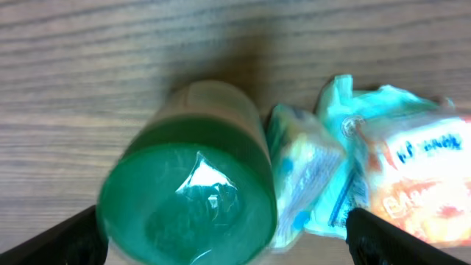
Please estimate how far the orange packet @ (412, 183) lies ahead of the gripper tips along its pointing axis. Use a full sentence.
The along-axis distance from the fingertips to the orange packet @ (412, 183) works out to 0.021 metres.

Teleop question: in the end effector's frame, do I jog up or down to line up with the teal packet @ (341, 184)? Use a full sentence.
To aim directly at the teal packet @ (341, 184), the end effector must shift, in its own frame, down.

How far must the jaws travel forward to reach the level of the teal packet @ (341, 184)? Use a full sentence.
The remaining forward travel before the fingers are even with the teal packet @ (341, 184) is 0.051 metres.

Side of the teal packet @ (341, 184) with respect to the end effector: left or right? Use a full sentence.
Horizontally, the teal packet @ (341, 184) is offset from the gripper to the right.

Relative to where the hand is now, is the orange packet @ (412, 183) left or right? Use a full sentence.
From the hand's current position, the orange packet @ (412, 183) is to the right.

